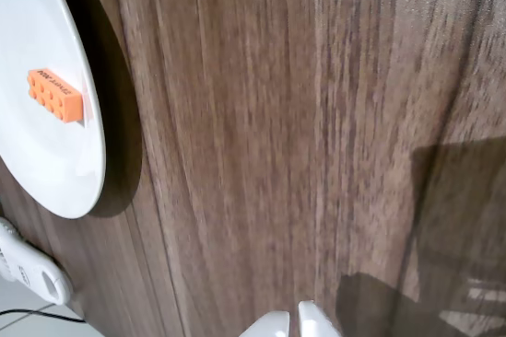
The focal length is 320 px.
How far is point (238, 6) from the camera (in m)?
0.12
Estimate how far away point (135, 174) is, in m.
0.20
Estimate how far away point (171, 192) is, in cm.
18.9
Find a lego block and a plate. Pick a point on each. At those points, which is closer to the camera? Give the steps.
Lego block: pixel (53, 93), depth ≈ 18.9 cm
Plate: pixel (55, 157), depth ≈ 25.1 cm
Depths: 18.9 < 25.1
Closer: lego block
